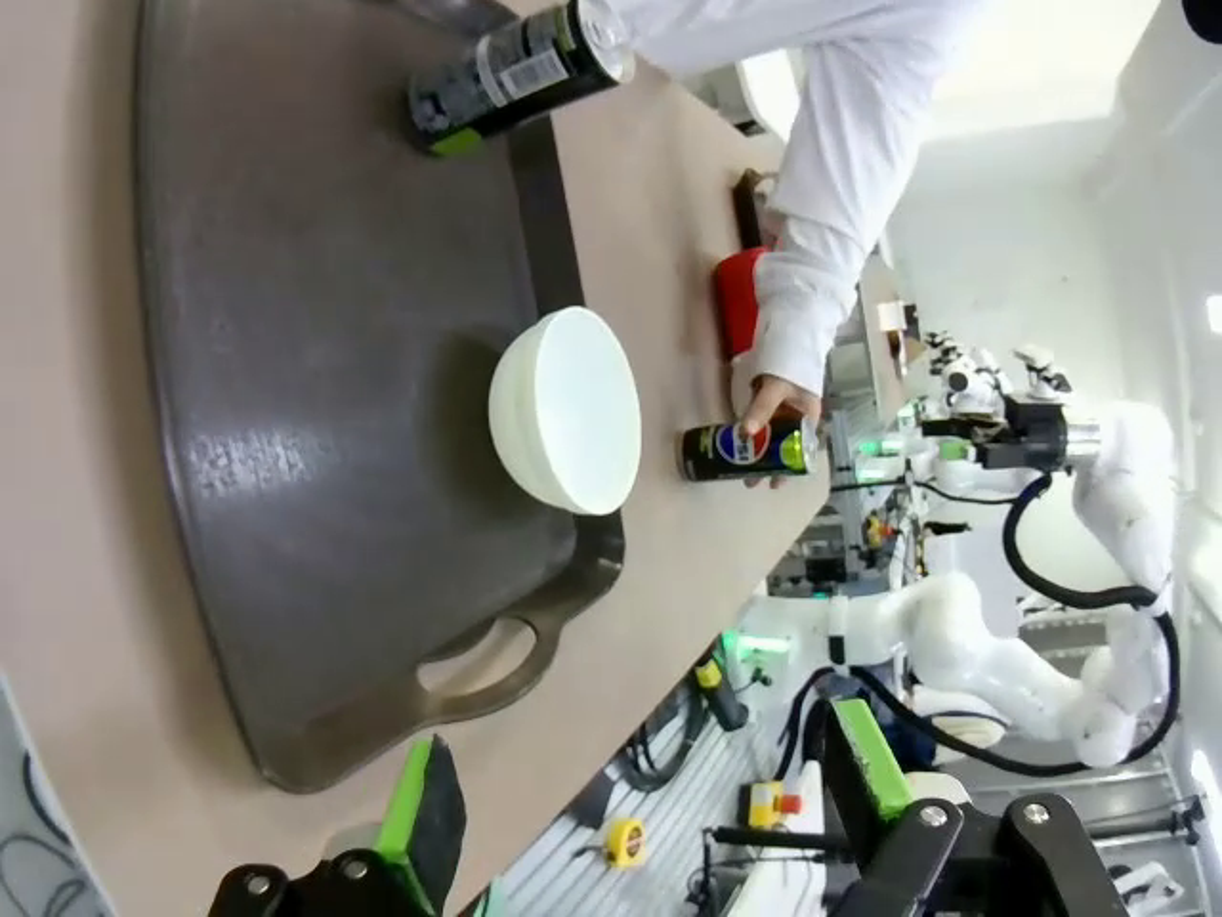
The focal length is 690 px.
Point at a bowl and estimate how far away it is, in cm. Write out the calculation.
Position in the image: (562, 400)
Endpoints: (565, 308), (565, 509)
Apparent size = 509 − 308 = 201 px
True size ≈ 10.3 cm
Distance from the camera = focal length × true size ÷ apparent size = 690 × 10.3 ÷ 201 = 35.4 cm
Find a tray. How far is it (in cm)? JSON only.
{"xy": [340, 277], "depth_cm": 28.7}
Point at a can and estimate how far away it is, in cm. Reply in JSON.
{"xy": [566, 52], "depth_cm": 28.3}
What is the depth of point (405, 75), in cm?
32.9
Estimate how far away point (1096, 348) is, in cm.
391.2
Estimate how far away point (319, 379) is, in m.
0.28
